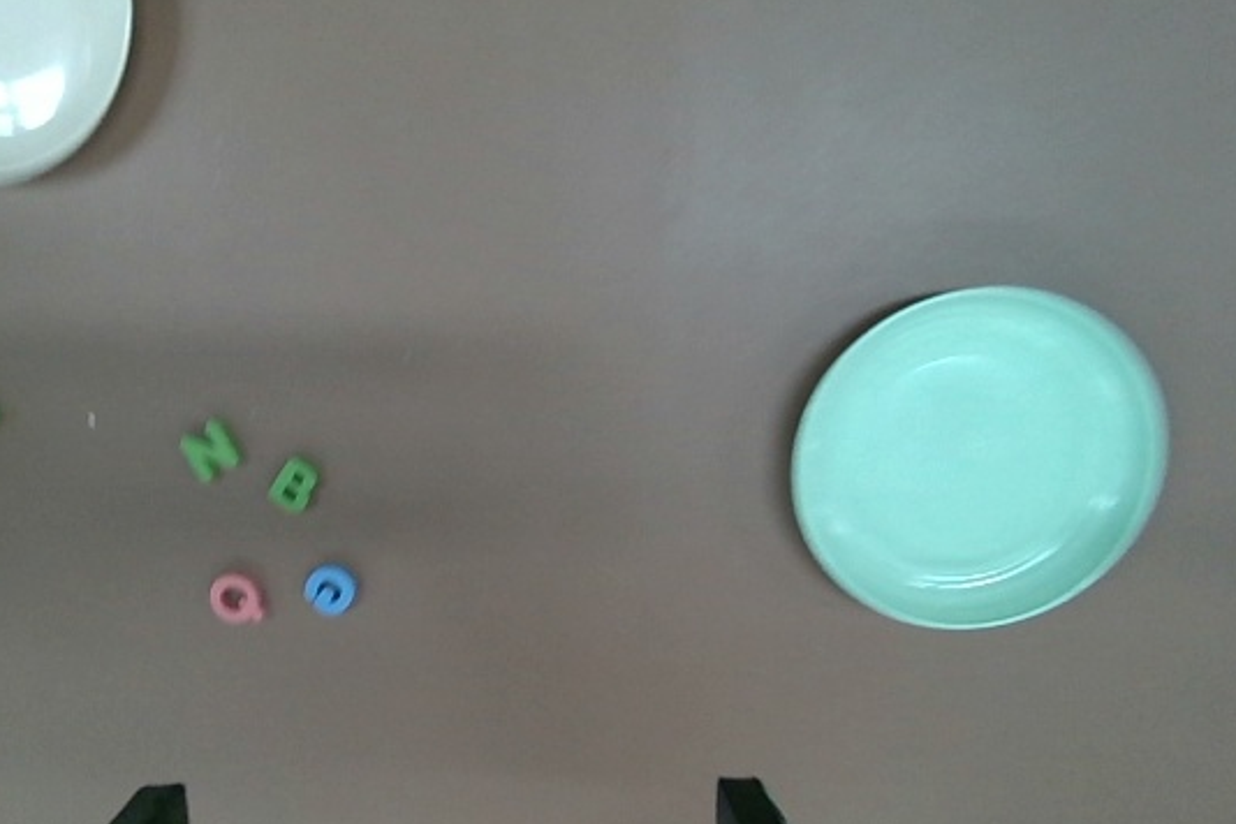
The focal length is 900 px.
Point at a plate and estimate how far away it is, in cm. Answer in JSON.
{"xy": [982, 445], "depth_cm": 51.9}
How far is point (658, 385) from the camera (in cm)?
53.4
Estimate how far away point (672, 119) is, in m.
0.50
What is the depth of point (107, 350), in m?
0.56
